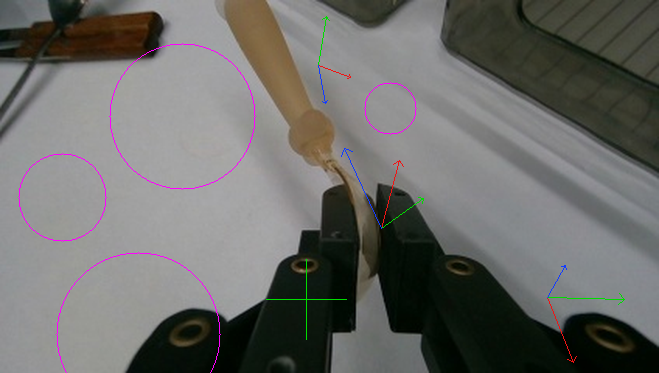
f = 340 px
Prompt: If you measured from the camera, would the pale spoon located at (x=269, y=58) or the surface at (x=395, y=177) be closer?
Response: the pale spoon located at (x=269, y=58)

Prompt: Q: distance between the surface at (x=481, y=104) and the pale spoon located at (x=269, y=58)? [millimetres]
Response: 94 millimetres

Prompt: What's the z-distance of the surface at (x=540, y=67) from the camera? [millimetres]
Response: 132 millimetres

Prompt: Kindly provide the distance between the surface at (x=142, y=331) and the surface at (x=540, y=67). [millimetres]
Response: 187 millimetres

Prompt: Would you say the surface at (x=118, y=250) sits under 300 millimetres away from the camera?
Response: yes

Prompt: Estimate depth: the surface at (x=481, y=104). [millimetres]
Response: 150 millimetres

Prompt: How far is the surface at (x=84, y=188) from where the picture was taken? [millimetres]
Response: 169 millimetres

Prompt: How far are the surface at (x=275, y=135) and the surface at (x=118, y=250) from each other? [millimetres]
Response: 87 millimetres

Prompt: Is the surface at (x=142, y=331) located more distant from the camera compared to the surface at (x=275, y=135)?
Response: no

